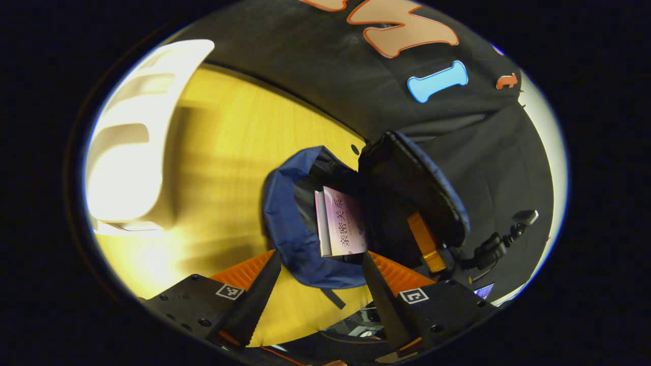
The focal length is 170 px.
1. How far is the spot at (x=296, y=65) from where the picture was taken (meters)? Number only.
0.318
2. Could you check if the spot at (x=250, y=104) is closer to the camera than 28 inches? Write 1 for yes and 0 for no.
1
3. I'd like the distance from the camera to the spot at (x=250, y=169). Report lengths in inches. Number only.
11.5
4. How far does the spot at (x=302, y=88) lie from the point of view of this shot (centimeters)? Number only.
41.1
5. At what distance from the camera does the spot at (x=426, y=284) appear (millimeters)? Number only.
76
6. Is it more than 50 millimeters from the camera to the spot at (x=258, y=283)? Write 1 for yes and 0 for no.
1
